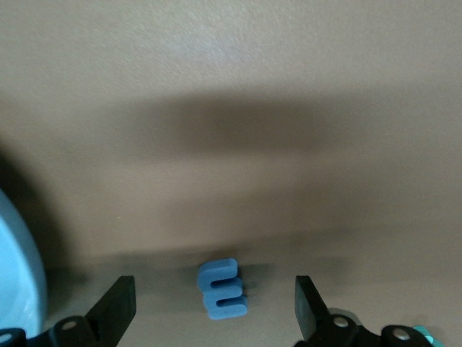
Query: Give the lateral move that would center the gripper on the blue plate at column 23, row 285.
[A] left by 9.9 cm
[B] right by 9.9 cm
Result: [A]
